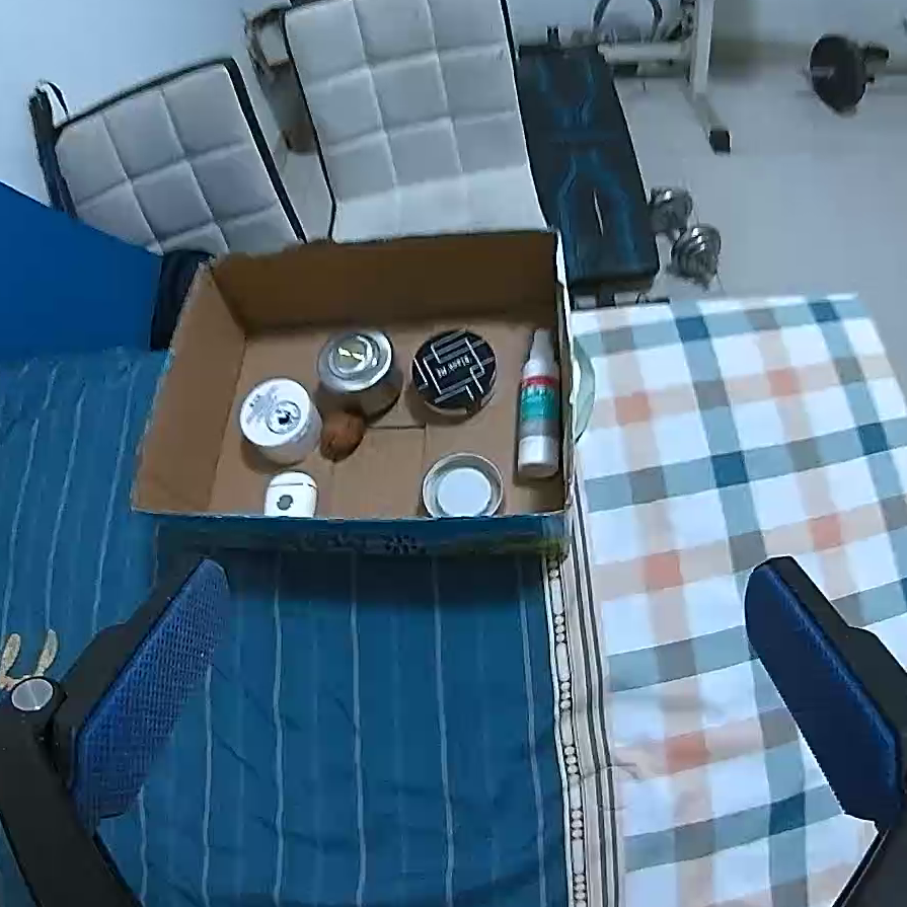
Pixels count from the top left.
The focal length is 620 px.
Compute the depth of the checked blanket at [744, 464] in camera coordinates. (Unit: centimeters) 47.1cm
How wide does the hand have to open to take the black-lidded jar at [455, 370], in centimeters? 7.1cm
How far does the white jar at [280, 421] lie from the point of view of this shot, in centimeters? 49.8cm
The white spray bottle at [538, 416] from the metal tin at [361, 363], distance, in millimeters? 151mm
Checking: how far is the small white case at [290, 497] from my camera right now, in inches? 18.7in
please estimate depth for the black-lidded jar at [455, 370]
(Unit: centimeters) 51.4cm
